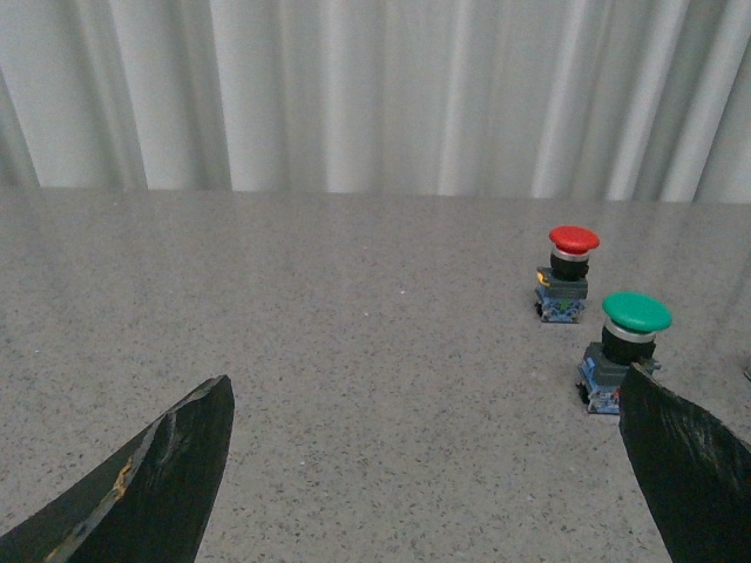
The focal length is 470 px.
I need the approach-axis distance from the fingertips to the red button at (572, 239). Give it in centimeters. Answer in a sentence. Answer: In the gripper's forward direction, the gap from the tips to the red button at (572, 239) measures 25.2 cm.
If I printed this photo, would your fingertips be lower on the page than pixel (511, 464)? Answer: No.
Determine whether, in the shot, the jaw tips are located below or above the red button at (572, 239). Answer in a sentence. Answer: The jaw tips appear below the red button at (572, 239) in the shot.
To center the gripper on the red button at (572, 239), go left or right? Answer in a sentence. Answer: From the hand's current position, the red button at (572, 239) is to the right.
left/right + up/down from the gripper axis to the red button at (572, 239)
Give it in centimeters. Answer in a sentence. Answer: Aligning the claw with the red button at (572, 239) in the end effector's frame takes 14.3 cm right and 8.1 cm down.
